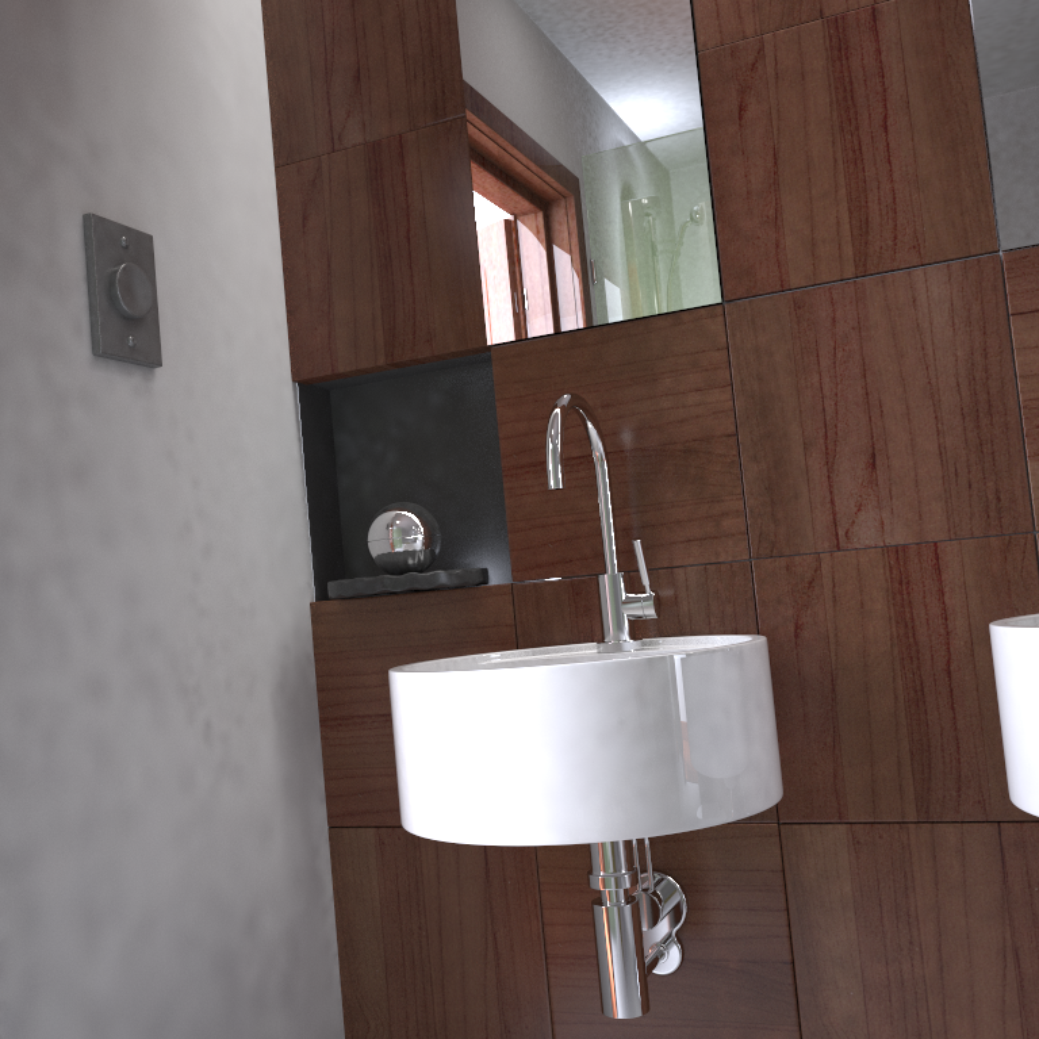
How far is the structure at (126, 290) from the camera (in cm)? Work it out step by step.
Endpoints: (117, 221), (127, 361)
Real span ≈ 16.4 cm
Apparent span = √((127 - 117)² + (361 - 221)²) = 140 px
Focal length ≈ 1200 px
Distance from the camera = focal length × real span / apparent span = 1200 × 16.4 / 140 = 140.6 cm
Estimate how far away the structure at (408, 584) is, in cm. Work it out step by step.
Endpoints: (327, 590), (488, 575)
Real span ≈ 22.2 cm
Apparent span = √((488 - 327)² + (590 - 575)²) = 162 px
Distance from the camera = focal length × real span / apparent span = 1200 × 22.2 / 162 = 164.4 cm
